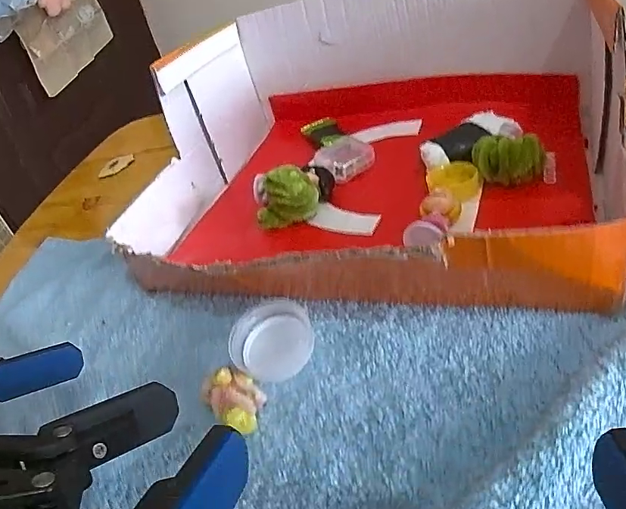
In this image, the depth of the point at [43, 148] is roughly 119 centimeters.
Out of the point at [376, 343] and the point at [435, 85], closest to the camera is the point at [376, 343].
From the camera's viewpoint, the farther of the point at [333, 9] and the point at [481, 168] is the point at [333, 9].
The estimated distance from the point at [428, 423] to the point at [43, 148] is 139 centimeters.
